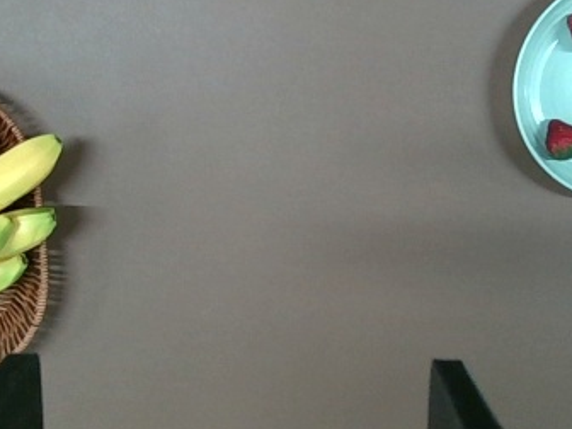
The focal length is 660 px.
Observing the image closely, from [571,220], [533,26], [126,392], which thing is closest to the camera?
[533,26]

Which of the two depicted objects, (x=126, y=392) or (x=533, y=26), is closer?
(x=533, y=26)

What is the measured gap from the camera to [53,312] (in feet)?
2.07

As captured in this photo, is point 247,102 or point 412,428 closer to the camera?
point 247,102

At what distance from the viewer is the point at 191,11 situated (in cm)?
57.1

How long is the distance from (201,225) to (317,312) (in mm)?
134

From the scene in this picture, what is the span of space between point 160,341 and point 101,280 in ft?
0.26

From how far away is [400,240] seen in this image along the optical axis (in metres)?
0.61

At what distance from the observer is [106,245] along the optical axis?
2.022ft

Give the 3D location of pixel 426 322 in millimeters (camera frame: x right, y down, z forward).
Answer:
(130, 99, 626)

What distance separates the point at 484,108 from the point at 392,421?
0.31 metres

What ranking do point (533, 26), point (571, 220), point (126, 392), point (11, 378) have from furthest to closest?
point (126, 392) → point (571, 220) → point (533, 26) → point (11, 378)

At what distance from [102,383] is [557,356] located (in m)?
0.43

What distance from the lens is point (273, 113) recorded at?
1.931ft

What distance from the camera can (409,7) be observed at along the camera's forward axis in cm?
56.8

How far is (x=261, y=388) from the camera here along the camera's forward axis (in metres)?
0.64

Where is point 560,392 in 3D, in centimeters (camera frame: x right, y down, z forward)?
(25.7, 16.5, 63.8)

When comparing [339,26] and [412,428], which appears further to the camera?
[412,428]

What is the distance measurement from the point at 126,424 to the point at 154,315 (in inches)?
4.45

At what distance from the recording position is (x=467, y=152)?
594mm

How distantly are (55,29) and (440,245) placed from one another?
400 millimetres

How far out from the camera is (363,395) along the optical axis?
0.64 m

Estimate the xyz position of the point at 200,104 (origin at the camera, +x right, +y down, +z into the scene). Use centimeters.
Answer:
(-7.7, -10.0, 58.8)
